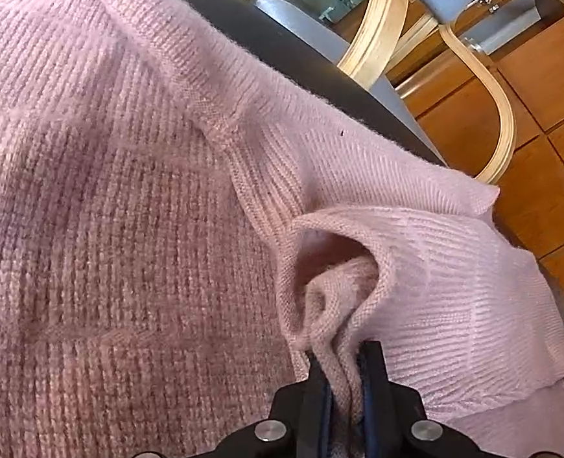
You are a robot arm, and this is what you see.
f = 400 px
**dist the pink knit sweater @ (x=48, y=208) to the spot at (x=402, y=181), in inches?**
6.9 in

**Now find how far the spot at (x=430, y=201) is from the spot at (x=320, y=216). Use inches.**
4.8 in

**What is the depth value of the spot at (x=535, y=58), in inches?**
46.6 in

